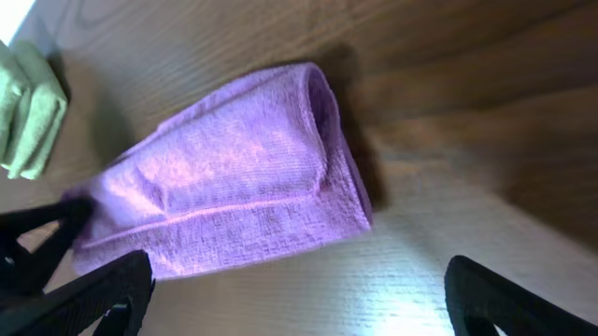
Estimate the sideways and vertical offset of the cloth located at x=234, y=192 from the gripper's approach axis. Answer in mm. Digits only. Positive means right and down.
[-39, 21]
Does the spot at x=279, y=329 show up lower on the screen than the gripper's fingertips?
yes
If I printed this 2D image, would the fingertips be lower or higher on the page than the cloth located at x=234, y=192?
lower
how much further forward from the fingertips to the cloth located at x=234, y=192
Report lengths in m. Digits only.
0.090
